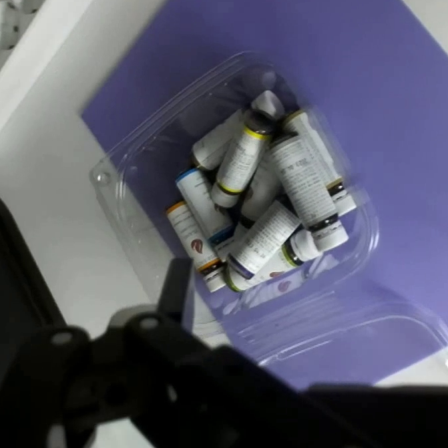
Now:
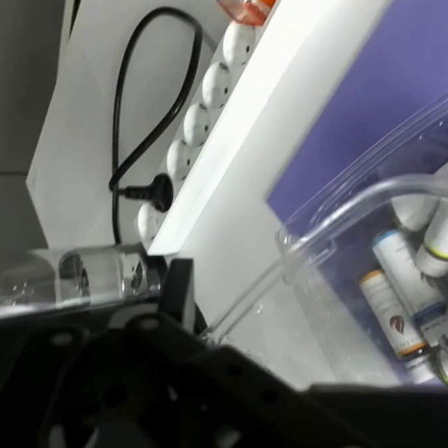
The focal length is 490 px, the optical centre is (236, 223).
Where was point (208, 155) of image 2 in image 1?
[19, 60]
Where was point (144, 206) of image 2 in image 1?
out of view
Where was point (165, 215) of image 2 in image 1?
out of view
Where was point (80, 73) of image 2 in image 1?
out of view
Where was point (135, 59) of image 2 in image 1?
out of view
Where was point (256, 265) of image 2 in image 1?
[69, 176]
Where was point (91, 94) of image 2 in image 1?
out of view
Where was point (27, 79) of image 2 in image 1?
out of view
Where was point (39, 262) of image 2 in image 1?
out of view
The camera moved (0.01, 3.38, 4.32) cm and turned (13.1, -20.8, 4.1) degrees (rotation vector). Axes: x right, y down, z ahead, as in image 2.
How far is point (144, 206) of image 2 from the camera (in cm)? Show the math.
In image 1: out of view, so can't triangulate
Estimated depth ≈ 52.9 cm
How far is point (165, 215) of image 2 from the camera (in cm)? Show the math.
In image 1: out of view, so can't triangulate
Estimated depth ≈ 49.9 cm
